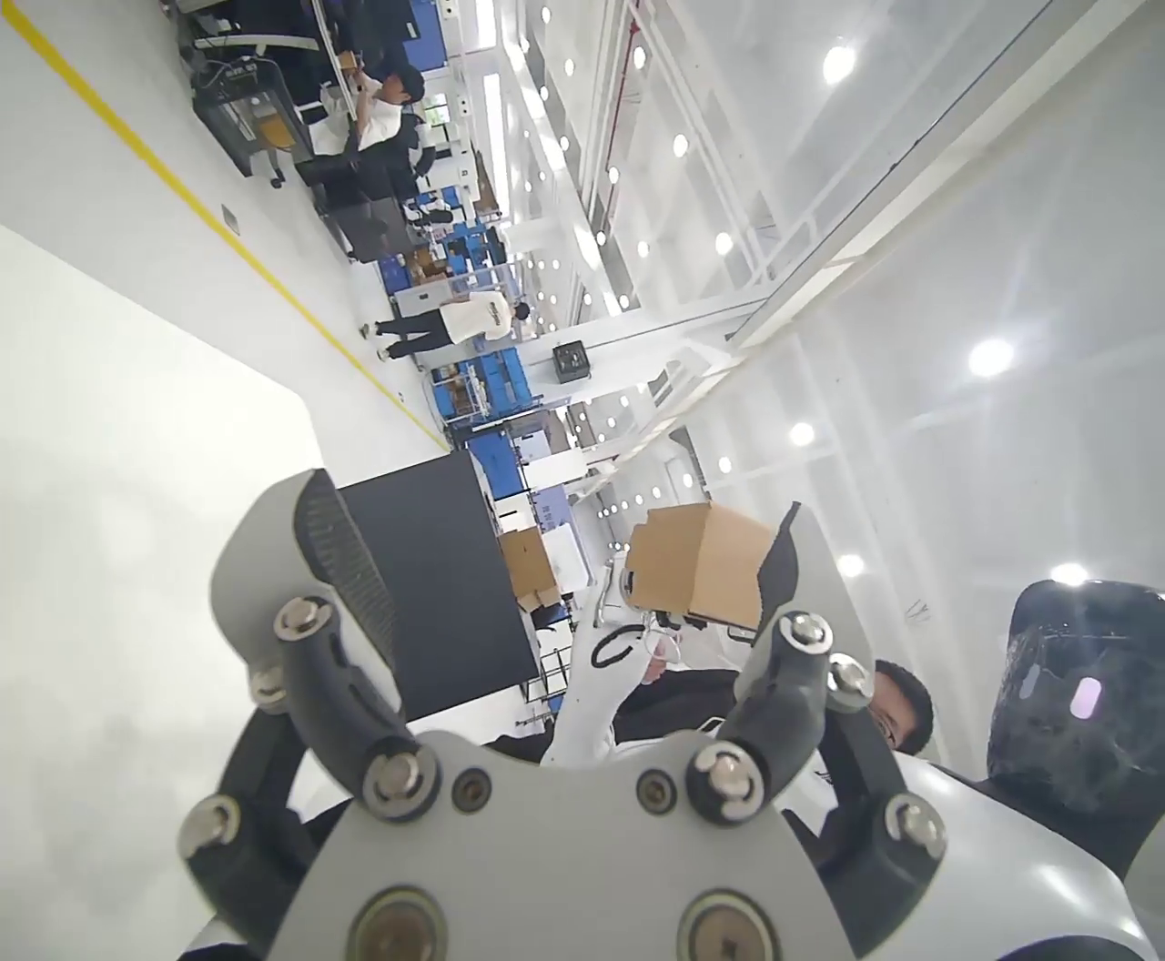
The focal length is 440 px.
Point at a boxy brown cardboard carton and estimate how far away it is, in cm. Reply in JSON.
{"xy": [693, 559], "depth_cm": 30.7}
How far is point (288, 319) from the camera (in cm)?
245.5
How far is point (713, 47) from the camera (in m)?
3.813
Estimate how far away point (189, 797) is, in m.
0.339
